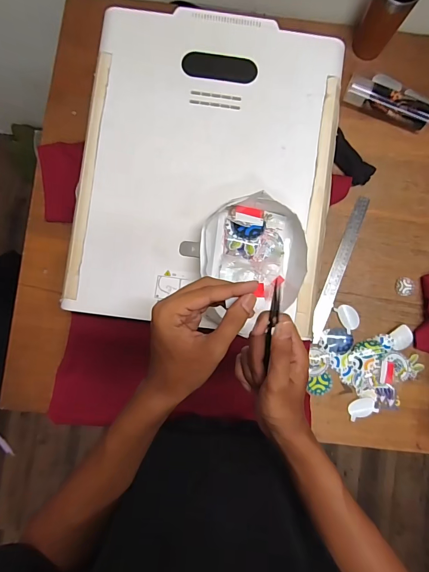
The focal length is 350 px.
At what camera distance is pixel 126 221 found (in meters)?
0.560

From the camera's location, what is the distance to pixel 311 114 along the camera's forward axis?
0.566 metres

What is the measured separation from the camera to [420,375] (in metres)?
0.695

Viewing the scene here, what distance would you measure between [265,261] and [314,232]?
0.094m

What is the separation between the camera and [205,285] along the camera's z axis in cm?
33.0

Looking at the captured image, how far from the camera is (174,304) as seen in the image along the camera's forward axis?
1.044 feet

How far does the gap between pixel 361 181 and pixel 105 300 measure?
1.837 ft

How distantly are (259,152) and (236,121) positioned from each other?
2.50 inches

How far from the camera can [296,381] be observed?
0.352 meters

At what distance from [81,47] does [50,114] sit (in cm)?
16.4

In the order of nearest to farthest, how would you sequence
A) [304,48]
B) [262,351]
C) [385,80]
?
[262,351], [304,48], [385,80]

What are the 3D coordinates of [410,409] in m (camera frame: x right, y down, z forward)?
(0.400, 0.252, 0.691)

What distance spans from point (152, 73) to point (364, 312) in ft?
1.938

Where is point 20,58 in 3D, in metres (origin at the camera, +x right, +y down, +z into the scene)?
(-0.886, -1.039, 1.628)

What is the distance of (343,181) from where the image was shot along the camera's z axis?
71.3 centimetres

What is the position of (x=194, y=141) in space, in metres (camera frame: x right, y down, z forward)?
(-0.032, -0.237, 0.573)

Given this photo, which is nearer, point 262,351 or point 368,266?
point 262,351

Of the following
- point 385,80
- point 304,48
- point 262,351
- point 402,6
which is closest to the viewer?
point 262,351

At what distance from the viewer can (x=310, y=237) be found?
0.552 meters

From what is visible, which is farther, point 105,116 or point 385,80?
point 385,80

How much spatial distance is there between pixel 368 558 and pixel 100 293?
1.567 ft

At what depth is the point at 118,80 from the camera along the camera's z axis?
57.5cm

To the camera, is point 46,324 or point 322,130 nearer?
point 322,130
